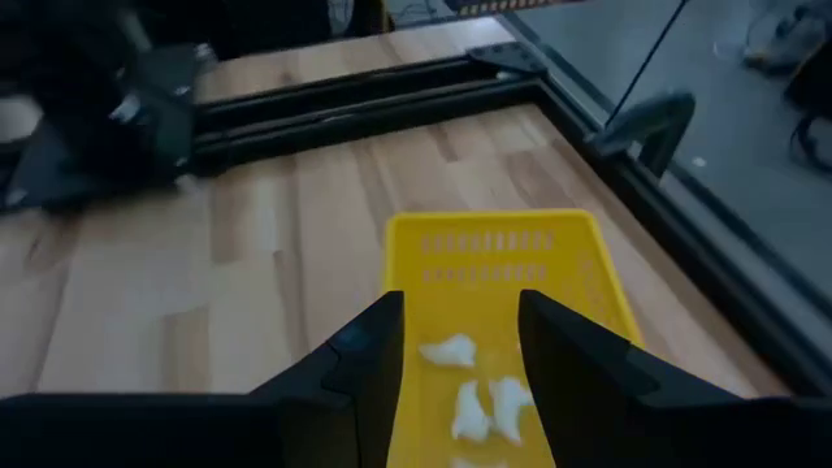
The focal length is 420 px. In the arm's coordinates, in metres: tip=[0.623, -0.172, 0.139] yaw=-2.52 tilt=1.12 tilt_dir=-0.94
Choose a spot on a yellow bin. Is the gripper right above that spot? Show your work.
Yellow bin: at (466, 258)
Where the gripper would land: (450, 458)
Gap right in the image ≈ 0.013 m
Gap up in the image ≈ 0.099 m
Image right, in the arm's axes = (cos(yaw), sin(yaw)) = (cos(-2.52), sin(-2.52)) = (-0.813, -0.582)
Image up, in the arm's axes = (-sin(yaw), cos(yaw)) = (0.582, -0.813)
Move = gap right · image right + gap up · image up = 0.013 · (-0.813, -0.582) + 0.099 · (0.582, -0.813) = (0.047, -0.088) m
Target = tip + move = (0.623, -0.172) + (0.047, -0.088) = (0.670, -0.260) m
Length of the move = √(0.047² + (-0.088)²) = 0.100 m
Lined up (within 0.02 m)? 0.100 ≥ 0.02, so no
